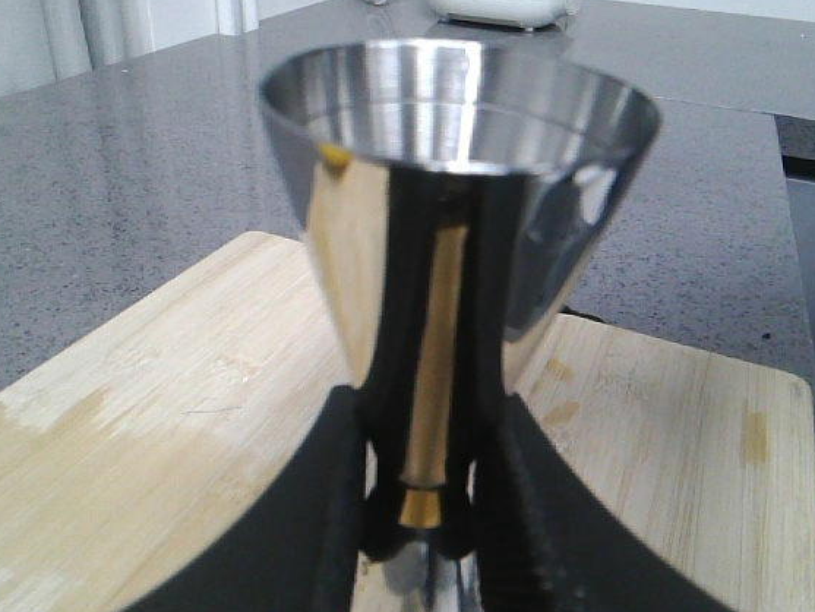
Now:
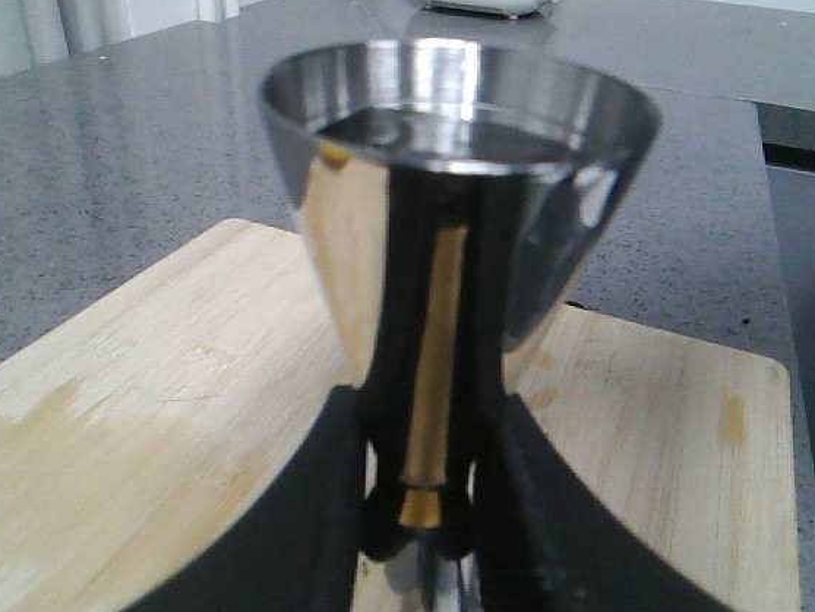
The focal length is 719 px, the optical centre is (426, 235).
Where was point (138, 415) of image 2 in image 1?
[161, 426]
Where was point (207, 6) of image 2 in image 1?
[226, 20]
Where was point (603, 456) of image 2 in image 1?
[624, 472]
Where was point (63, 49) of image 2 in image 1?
[86, 62]
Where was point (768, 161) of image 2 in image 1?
[788, 174]
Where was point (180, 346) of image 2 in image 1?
[202, 358]
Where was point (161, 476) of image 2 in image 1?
[184, 488]
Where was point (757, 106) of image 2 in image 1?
[775, 118]
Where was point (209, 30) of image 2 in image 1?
[229, 43]
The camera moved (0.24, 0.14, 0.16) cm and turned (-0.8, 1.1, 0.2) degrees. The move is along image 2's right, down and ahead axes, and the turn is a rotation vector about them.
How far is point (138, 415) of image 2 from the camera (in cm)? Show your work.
Same point in image 1: (161, 426)
Lens distortion: small
Corrected for the turn = (161, 426) rotated by (0.8, -1.1, -0.2) degrees = (147, 418)
Parallax in x = 147 − 138 = 9 px, too small to triangulate
Depth ≈ 25.5 cm
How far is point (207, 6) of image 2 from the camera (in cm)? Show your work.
Same point in image 1: (226, 20)
Lens distortion: small
Corrected for the turn = (226, 20) rotated by (0.8, -1.1, -0.2) degrees = (209, 9)
Parallax in y = 9 − 6 = 3 px, too small to triangulate
Depth ≈ 86.3 cm
